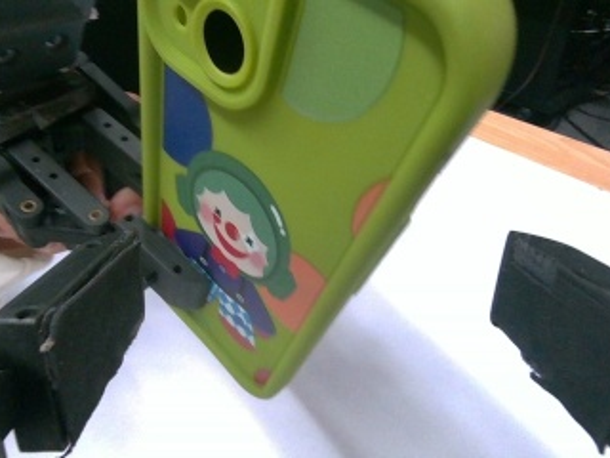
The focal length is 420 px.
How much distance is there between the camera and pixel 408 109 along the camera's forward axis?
0.058 metres

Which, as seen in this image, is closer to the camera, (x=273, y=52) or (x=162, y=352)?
(x=273, y=52)

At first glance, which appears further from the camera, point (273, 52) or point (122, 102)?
point (122, 102)

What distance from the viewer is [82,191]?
144 mm

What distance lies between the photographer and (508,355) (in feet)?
0.905

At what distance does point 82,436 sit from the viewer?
255 millimetres

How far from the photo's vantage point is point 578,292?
0.265 ft

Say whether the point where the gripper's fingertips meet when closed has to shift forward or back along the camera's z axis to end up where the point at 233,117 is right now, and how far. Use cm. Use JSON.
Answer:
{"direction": "back", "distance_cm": 3.1}

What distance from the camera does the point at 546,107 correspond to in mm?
1552

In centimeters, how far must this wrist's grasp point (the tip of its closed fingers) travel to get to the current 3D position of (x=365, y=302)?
21.4

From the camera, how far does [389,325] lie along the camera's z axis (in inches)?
11.79

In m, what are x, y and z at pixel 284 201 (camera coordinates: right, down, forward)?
(-0.004, -0.006, 0.084)

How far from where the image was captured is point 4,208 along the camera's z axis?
0.431 ft

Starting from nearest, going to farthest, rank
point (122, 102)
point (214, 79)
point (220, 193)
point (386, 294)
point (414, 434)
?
point (214, 79) → point (220, 193) → point (122, 102) → point (414, 434) → point (386, 294)

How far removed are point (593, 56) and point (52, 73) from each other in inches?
74.73

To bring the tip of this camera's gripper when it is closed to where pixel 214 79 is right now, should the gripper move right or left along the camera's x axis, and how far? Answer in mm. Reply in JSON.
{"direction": "left", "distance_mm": 18}

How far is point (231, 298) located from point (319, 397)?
16.6cm

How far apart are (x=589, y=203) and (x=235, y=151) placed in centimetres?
39.0

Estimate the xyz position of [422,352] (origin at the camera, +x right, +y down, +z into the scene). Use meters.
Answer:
(0.078, 0.082, 0.283)

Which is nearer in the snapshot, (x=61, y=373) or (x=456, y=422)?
(x=61, y=373)

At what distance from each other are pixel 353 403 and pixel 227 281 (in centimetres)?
17.6

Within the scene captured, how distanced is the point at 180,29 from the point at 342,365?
0.245 metres

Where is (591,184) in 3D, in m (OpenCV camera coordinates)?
(0.279, -0.044, 0.422)

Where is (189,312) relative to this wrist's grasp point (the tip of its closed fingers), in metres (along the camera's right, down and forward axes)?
(-0.047, 0.027, 0.049)

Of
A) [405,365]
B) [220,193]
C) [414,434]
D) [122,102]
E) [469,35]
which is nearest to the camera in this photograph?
[469,35]

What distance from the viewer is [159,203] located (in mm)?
128

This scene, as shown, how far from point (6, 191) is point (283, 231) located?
105 millimetres
